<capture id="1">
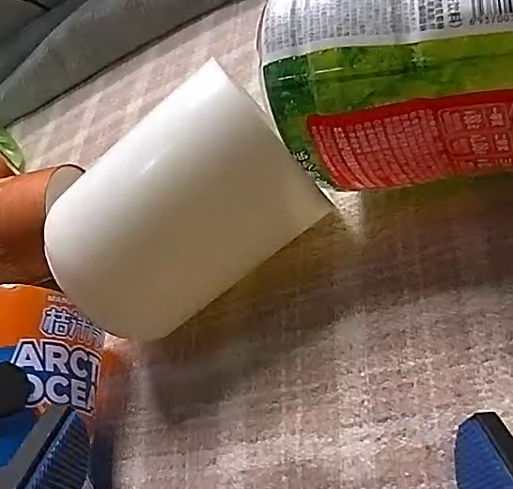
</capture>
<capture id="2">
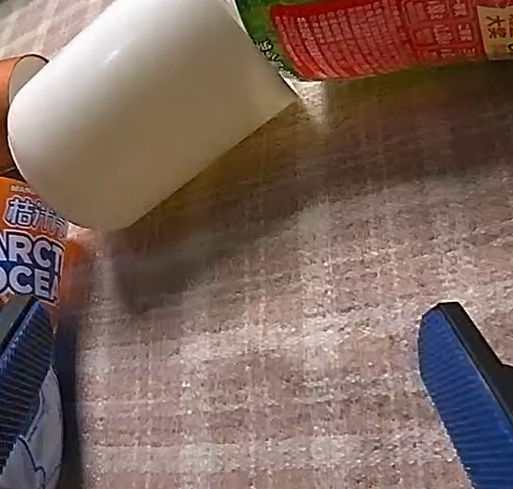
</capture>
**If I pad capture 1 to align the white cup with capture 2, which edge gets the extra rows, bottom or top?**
bottom

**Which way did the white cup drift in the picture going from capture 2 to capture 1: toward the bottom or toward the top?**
toward the bottom

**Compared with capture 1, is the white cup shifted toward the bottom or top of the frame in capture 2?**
top

